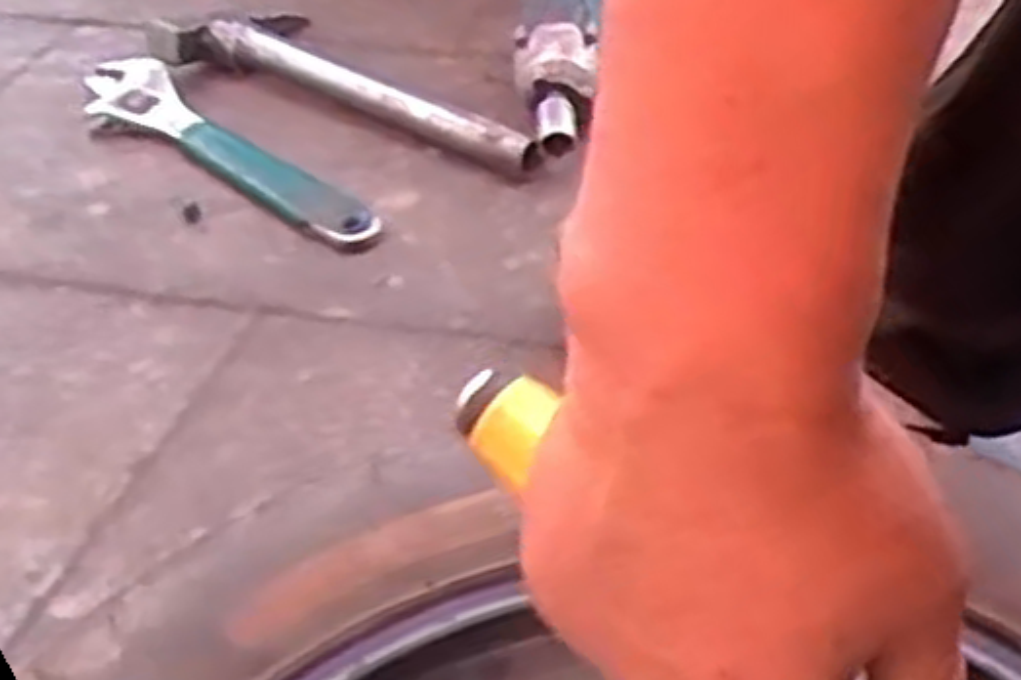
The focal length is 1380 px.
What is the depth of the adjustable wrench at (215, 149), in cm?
86.7
